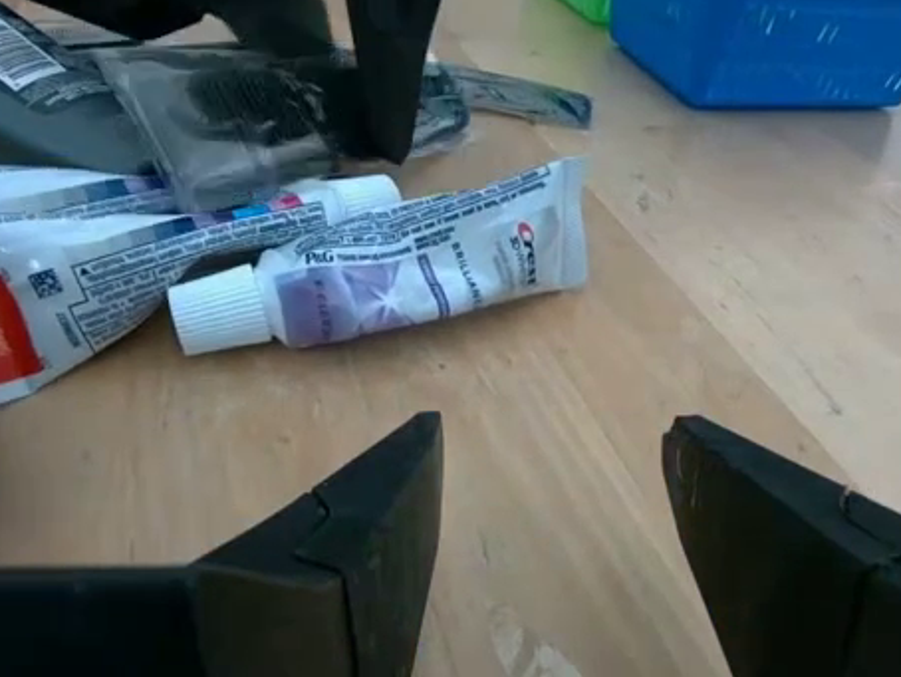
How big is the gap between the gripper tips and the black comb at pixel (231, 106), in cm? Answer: About 11.9 centimetres
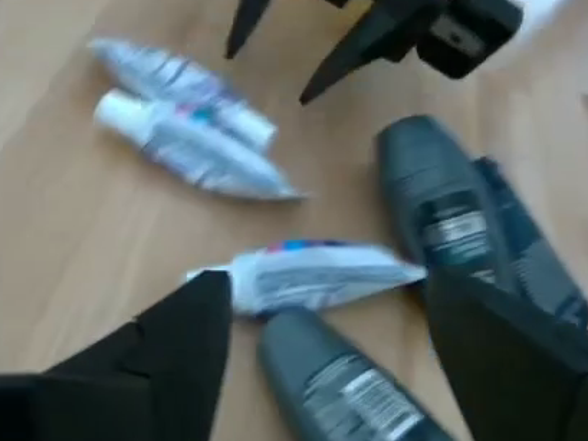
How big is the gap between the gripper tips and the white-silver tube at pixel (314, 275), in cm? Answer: About 7.0 centimetres
